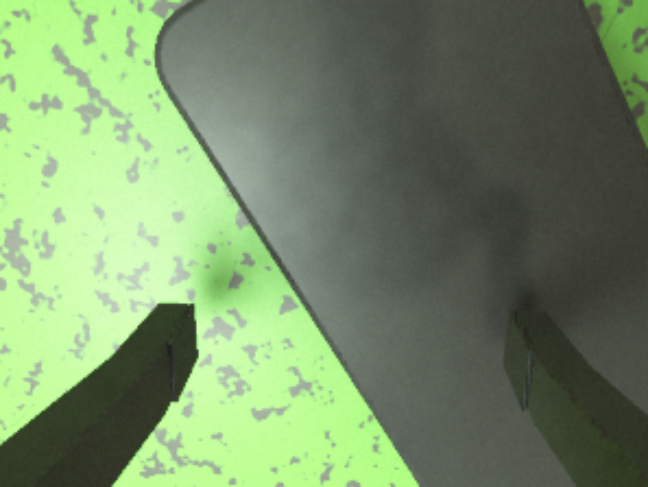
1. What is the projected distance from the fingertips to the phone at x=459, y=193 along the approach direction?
0.6 centimeters
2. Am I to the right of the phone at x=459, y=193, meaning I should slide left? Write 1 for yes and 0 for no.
0
